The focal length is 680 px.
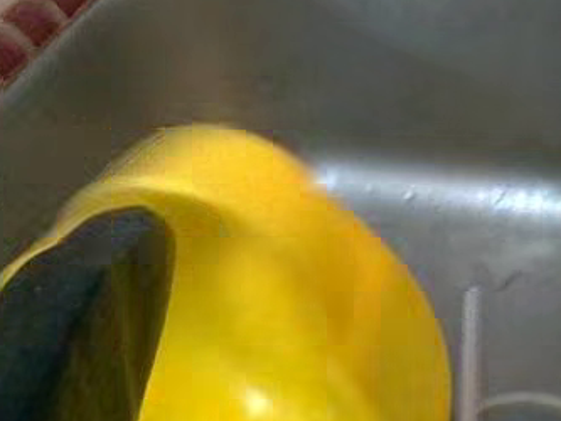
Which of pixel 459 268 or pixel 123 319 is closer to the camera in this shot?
pixel 123 319

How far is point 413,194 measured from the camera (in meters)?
0.339

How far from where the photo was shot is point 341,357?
0.139m

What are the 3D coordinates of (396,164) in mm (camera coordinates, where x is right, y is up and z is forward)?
(58, 23, 335)

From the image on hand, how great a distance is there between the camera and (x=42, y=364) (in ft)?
0.210

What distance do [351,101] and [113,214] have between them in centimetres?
23.3

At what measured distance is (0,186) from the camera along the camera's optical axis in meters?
0.233

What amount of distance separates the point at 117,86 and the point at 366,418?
0.182 metres

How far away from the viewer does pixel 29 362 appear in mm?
64

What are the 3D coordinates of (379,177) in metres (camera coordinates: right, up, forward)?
(0.050, 0.017, 0.341)

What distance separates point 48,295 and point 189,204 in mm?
52

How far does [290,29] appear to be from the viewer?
0.970 feet

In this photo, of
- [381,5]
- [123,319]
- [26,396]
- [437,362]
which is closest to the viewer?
[26,396]

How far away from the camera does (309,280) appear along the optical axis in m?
0.134

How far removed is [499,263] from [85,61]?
20.5 cm

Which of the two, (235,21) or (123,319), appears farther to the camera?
(235,21)

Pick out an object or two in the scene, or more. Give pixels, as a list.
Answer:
- cup [292,379]

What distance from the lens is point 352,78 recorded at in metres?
0.307
